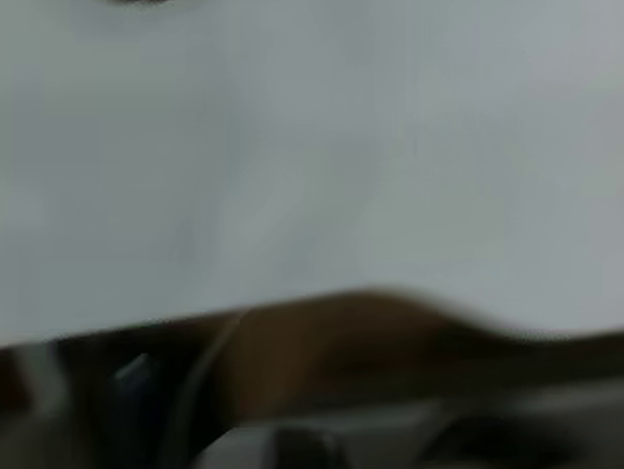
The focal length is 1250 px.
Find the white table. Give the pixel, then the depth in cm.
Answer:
[133,143], 42.7 cm

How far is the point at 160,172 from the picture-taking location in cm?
42.7

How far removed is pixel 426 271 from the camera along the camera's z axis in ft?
1.331

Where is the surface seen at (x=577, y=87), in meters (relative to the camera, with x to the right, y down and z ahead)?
(0.077, -0.043, 0.378)

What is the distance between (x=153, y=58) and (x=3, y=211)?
8.6 centimetres

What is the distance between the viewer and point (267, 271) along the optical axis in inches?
16.65

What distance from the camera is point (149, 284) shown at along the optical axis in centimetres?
43.9

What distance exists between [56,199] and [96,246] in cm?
2.2

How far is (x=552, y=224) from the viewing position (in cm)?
39.0

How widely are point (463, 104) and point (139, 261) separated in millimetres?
126

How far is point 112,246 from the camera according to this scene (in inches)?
17.30

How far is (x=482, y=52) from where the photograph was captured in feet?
1.260

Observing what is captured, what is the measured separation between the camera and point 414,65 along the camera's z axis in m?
0.391

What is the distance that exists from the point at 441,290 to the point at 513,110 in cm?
6.2

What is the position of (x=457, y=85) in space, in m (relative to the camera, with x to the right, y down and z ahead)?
(0.044, -0.045, 0.389)
